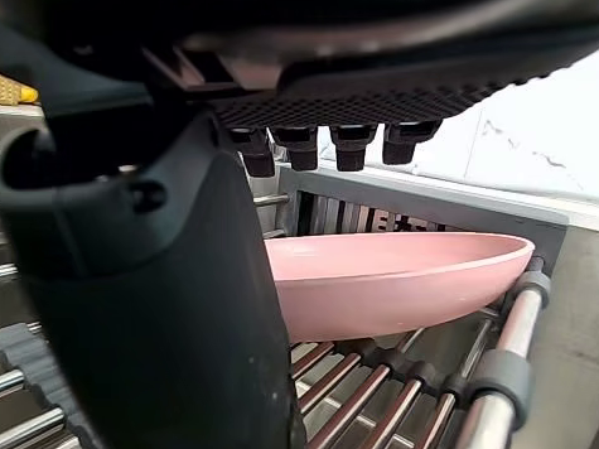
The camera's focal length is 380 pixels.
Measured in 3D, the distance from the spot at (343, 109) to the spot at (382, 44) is 0.028 m.
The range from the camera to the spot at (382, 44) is 0.052 m.
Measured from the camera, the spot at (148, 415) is 0.054 m away.
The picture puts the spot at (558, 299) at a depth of 0.213 m.
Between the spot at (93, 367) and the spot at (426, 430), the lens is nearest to the spot at (93, 367).
